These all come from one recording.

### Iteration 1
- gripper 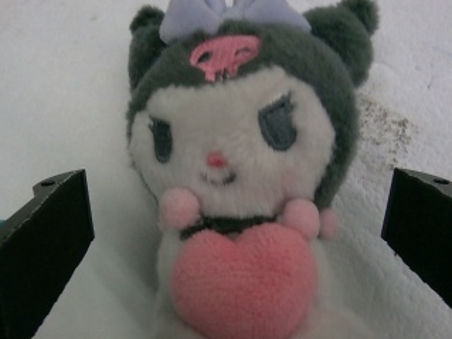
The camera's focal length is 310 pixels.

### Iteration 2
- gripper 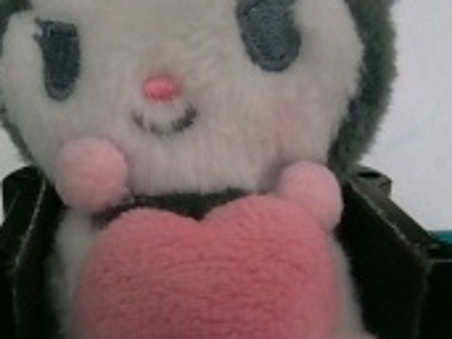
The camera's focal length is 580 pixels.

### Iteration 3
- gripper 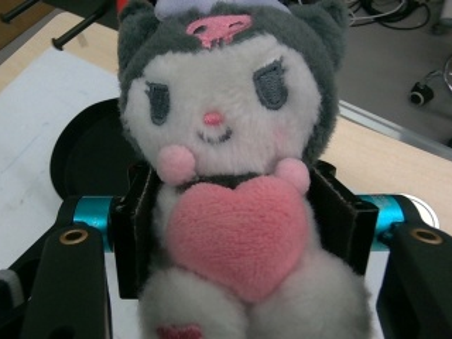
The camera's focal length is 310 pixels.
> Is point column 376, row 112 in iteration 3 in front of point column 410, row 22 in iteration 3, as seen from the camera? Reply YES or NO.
YES
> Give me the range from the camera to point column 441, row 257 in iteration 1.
~3 inches
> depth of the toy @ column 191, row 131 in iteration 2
~3 inches
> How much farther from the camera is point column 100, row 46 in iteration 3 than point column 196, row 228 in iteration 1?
16 inches
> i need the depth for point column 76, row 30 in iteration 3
~8 inches
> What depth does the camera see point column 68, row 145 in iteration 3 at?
~14 inches
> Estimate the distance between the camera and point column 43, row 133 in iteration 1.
~5 inches
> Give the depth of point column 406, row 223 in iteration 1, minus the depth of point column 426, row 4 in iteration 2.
-8 inches
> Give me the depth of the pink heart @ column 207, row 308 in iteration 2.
~3 inches
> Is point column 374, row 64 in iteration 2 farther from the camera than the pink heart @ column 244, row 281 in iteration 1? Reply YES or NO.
YES
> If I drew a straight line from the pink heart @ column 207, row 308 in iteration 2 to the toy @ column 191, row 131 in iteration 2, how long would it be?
~1 inch
